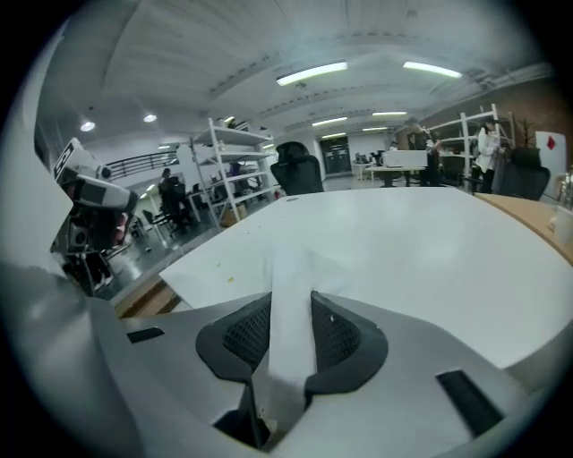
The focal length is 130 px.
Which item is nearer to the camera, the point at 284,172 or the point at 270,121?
the point at 284,172

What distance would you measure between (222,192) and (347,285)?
3.01 metres

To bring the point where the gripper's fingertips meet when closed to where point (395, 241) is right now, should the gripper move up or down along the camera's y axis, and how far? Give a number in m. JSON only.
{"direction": "up", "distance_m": 0.031}

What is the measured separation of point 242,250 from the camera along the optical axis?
0.824 ft

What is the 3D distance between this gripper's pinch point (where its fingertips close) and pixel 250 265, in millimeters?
111

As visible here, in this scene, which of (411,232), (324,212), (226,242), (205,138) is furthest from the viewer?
(205,138)

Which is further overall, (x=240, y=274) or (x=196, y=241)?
(x=196, y=241)

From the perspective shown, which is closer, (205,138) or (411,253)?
(411,253)

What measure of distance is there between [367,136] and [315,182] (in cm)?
615.5

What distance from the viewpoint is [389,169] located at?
5.280 ft

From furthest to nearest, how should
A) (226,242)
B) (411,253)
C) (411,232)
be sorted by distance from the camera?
(226,242) > (411,232) > (411,253)

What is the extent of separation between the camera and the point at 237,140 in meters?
2.48

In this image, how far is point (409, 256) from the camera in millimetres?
142

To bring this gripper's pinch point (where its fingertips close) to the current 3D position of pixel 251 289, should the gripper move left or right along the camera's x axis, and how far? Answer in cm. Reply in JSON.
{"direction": "left", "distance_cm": 4.4}

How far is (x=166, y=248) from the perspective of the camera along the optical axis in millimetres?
1828

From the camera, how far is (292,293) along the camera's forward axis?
0.14 meters

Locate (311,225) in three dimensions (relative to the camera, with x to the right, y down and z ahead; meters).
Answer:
(0.040, -0.004, 0.291)

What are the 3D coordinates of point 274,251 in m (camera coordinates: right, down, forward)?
(-0.031, 0.041, 0.223)

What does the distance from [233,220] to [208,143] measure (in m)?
1.52

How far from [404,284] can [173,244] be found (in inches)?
113.54

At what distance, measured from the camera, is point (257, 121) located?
329.4 cm

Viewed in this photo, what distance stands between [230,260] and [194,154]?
8.462ft

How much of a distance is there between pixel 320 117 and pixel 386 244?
6.04 metres

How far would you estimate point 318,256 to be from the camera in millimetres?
190

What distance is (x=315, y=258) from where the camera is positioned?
0.19 m

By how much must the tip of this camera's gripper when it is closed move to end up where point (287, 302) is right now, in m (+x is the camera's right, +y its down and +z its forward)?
(0.002, 0.024, 0.021)

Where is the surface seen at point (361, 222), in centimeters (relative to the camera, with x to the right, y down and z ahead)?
(13.9, -1.1, 25.9)
